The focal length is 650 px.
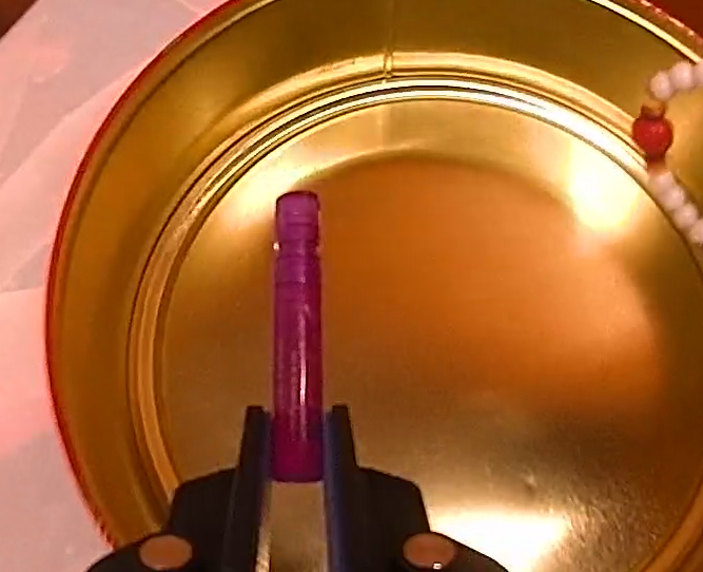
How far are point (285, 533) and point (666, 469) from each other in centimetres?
15.1

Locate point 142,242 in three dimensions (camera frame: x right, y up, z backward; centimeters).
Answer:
(-7.9, 1.6, -23.6)

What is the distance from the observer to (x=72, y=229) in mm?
183

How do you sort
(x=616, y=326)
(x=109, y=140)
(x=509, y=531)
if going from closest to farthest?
1. (x=109, y=140)
2. (x=509, y=531)
3. (x=616, y=326)

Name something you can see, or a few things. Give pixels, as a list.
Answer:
- red bead (652, 132)

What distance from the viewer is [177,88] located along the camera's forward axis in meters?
0.219

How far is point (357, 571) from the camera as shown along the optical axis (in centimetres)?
7.7

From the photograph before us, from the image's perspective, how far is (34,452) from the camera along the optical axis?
23.2cm

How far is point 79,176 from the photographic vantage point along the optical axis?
184 millimetres

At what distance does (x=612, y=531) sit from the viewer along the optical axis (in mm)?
221

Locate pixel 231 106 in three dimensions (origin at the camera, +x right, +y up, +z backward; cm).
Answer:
(-4.8, 7.3, -25.2)

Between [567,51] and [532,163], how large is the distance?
2.08 inches

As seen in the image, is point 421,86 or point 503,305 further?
point 421,86

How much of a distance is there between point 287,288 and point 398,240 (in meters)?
0.140

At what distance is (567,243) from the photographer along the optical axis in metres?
0.266

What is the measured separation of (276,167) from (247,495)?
0.657ft

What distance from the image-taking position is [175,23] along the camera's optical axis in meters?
0.316
